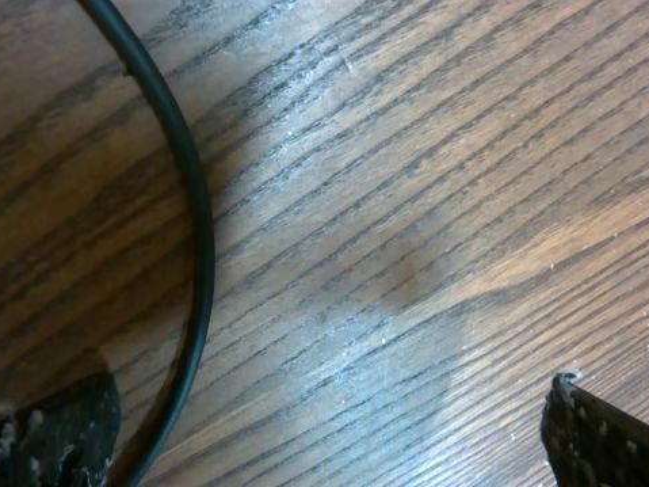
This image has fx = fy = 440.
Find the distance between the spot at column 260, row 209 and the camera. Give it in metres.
0.096
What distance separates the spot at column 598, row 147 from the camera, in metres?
0.119
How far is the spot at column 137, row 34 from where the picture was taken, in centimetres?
8.1
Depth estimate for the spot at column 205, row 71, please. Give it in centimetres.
8.6
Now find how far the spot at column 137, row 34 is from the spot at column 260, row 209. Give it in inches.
1.6
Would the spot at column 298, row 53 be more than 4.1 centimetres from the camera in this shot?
yes
